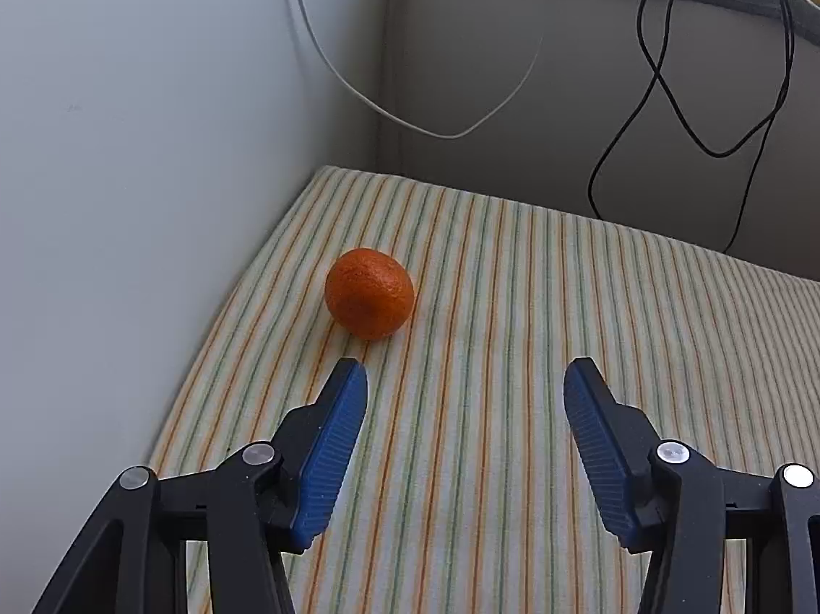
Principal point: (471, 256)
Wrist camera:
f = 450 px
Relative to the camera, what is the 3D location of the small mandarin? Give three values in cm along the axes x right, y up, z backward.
-3.8, -1.9, -16.8
